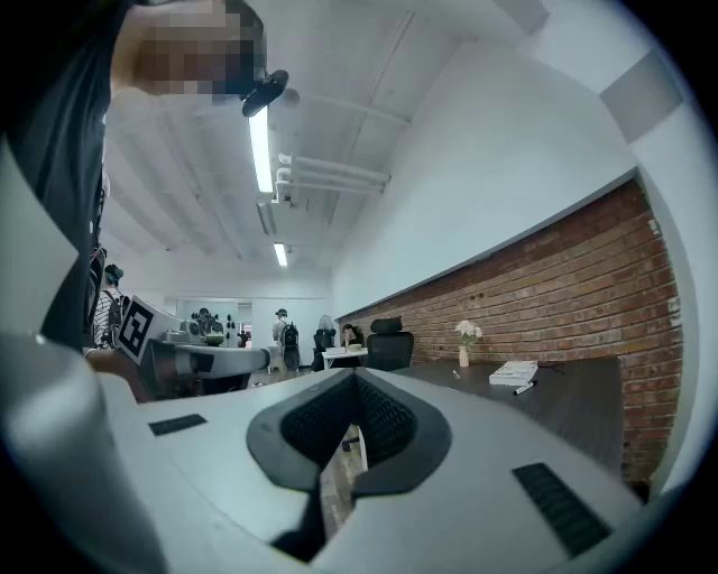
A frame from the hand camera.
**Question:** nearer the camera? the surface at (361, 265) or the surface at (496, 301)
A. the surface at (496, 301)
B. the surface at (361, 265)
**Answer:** A. the surface at (496, 301)

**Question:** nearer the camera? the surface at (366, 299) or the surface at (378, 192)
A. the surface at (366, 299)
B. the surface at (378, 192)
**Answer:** B. the surface at (378, 192)

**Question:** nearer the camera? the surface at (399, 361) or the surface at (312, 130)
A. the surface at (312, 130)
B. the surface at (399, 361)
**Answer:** B. the surface at (399, 361)

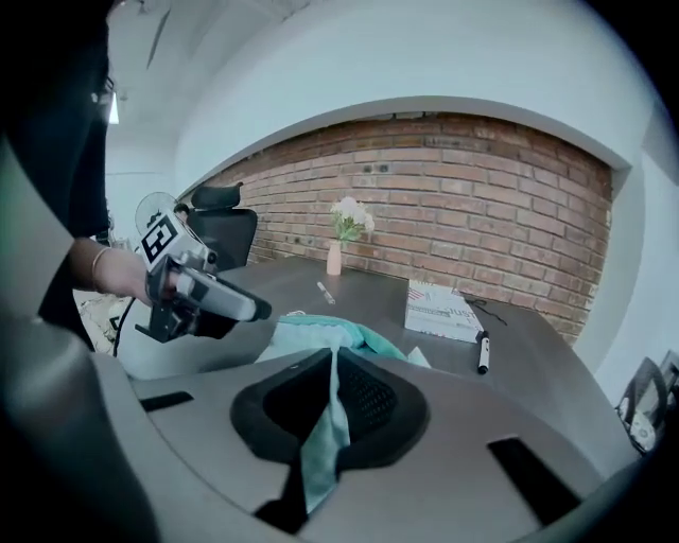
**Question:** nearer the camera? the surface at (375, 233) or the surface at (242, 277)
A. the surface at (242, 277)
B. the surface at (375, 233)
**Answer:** A. the surface at (242, 277)

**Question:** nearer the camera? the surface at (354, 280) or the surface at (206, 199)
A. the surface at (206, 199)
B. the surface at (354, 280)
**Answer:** B. the surface at (354, 280)

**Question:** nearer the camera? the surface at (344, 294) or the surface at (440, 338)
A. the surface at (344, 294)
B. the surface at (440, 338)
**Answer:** B. the surface at (440, 338)

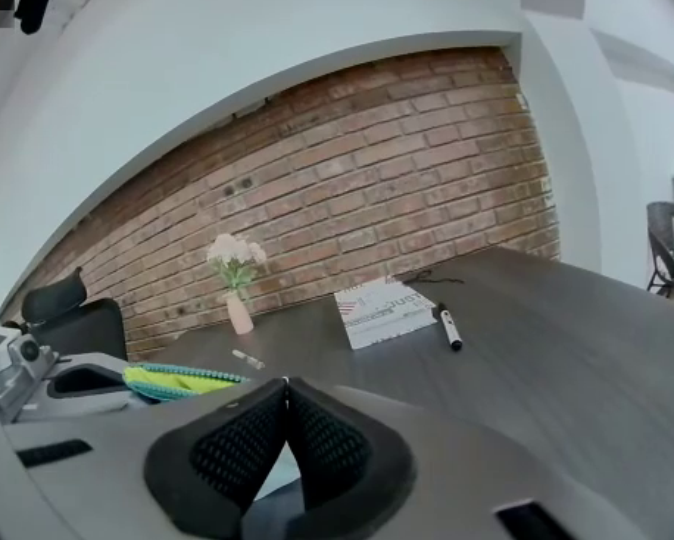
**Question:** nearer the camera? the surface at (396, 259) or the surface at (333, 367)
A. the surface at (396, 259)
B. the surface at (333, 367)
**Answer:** B. the surface at (333, 367)

